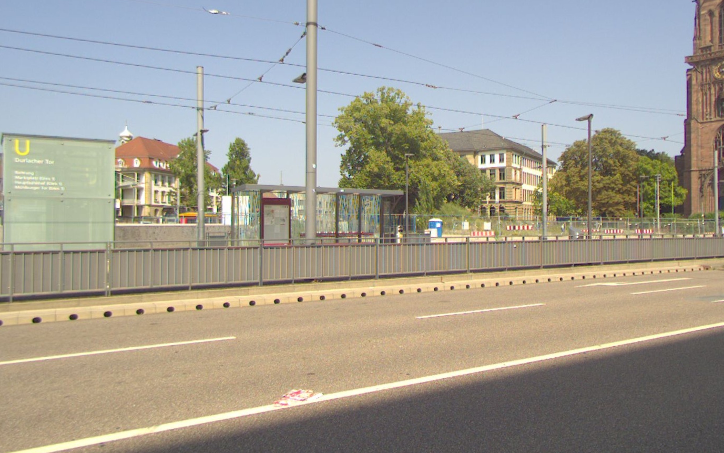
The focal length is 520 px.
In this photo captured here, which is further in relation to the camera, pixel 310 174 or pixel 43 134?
pixel 43 134

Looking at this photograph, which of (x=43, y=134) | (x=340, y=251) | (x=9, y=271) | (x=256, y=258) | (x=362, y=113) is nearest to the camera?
(x=9, y=271)

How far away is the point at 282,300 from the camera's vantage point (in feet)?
33.5

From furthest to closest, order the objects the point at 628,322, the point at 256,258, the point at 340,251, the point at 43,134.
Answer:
the point at 43,134 → the point at 340,251 → the point at 256,258 → the point at 628,322

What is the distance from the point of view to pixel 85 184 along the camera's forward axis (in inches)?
750

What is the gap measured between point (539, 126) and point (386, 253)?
70.9 feet

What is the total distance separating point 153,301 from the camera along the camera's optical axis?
9.34m

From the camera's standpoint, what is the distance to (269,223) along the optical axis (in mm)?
22091

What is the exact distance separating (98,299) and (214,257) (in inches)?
85.1

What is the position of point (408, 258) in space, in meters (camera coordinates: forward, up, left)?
(12.87, -0.75, -1.16)

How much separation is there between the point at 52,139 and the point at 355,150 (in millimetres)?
58173

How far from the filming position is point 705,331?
22.0ft

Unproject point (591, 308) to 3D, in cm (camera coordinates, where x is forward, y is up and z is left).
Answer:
(866, -132, -387)

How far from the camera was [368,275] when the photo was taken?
12.1 meters

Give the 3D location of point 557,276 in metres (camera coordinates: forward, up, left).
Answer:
(14.39, -1.35, -5.48)

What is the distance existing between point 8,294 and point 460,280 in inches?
367

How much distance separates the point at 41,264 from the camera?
29.5ft

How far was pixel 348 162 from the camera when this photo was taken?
3012 inches

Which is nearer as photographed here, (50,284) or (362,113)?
(50,284)

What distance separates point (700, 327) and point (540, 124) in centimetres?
2535

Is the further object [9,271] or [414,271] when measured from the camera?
[414,271]

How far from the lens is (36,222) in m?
18.2

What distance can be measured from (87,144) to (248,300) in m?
12.4
